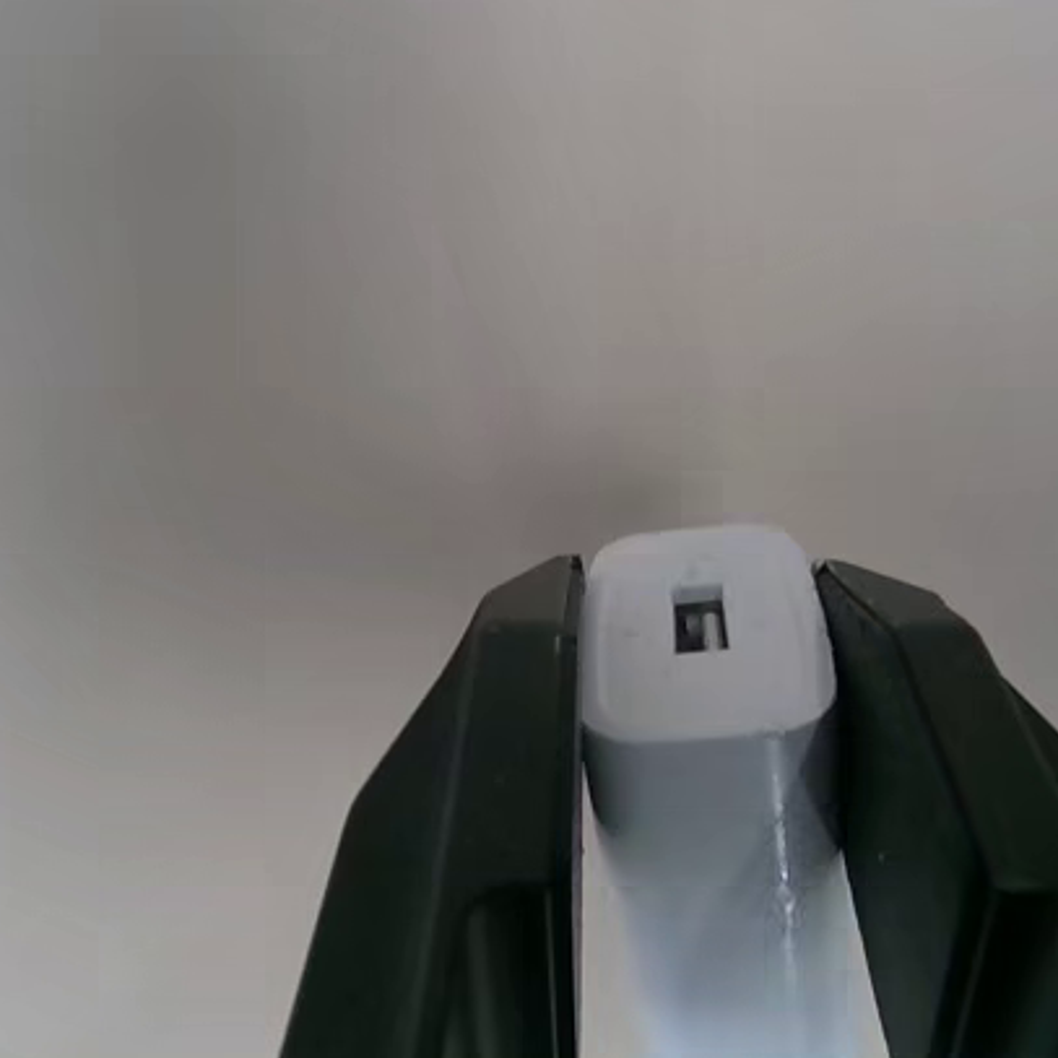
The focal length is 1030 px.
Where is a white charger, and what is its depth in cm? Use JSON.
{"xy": [705, 640], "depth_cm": 8.9}
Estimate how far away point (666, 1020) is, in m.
0.095
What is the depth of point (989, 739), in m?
0.069
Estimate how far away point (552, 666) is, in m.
0.075
